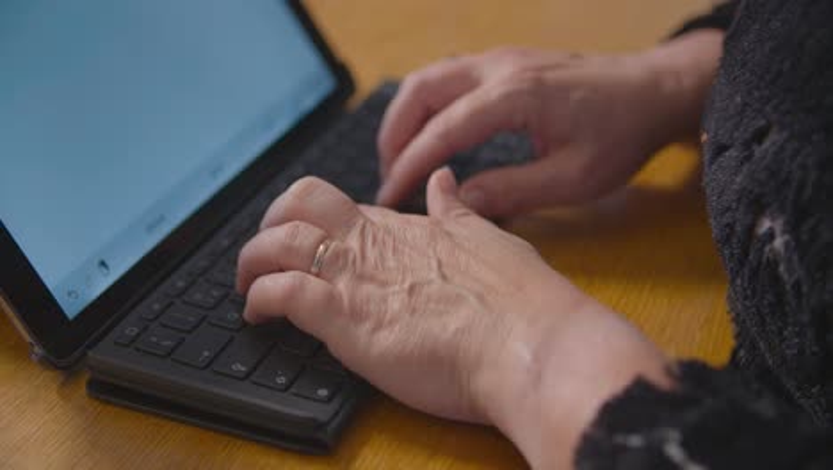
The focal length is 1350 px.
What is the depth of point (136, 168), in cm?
71.4
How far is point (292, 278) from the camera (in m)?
0.65
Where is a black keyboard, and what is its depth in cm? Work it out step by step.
Position in the image: (267, 355)
Edges: (168, 412), (506, 134)
Size in pixels = sqrt((506 - 168)^2 + (412 - 134)^2) = 438 px
Physical size ≈ 21.0 cm
Distance from the camera = focal length * physical size / size in pixels = 1350 * 21.0 / 438 = 64.7 cm
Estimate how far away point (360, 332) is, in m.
0.63
